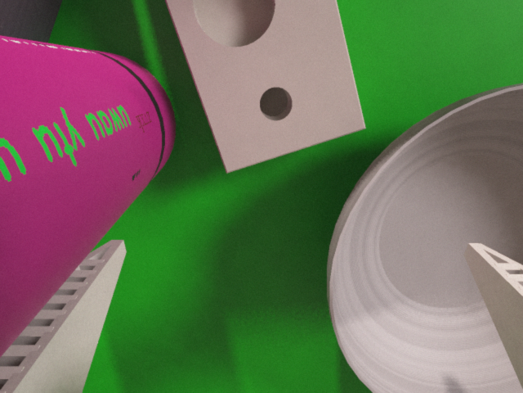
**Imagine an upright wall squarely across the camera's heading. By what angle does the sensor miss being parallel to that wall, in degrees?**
72

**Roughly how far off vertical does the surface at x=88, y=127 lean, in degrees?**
0

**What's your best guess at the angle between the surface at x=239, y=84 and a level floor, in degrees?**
0

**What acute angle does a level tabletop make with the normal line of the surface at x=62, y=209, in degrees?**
0

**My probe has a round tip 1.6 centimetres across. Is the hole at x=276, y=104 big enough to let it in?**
no

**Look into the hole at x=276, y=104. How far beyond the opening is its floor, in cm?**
1.4

